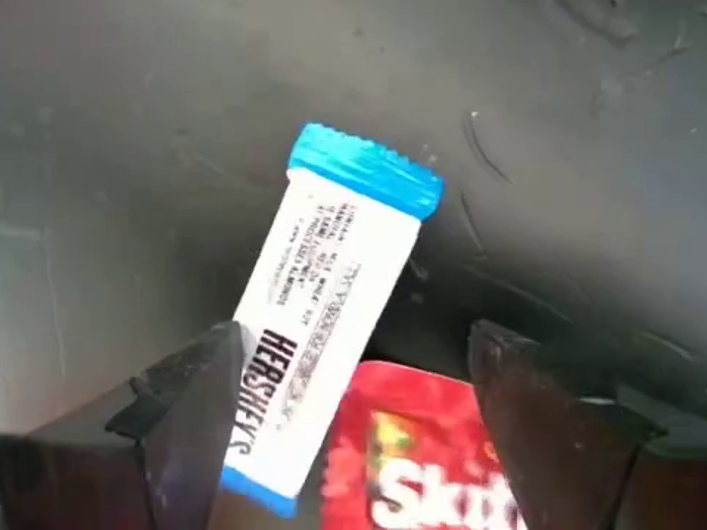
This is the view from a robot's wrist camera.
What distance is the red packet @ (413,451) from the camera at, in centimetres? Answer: Around 11.4 centimetres.
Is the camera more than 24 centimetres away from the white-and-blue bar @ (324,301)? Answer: No.
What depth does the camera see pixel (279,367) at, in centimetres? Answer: Looks like 10.6 centimetres.
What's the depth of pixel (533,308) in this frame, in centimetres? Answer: Depth: 11.2 centimetres.
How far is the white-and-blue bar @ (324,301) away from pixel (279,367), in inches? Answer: It comes to 0.7 inches.
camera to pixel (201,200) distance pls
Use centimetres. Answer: Pixel (201,200) sits about 10.9 centimetres away.
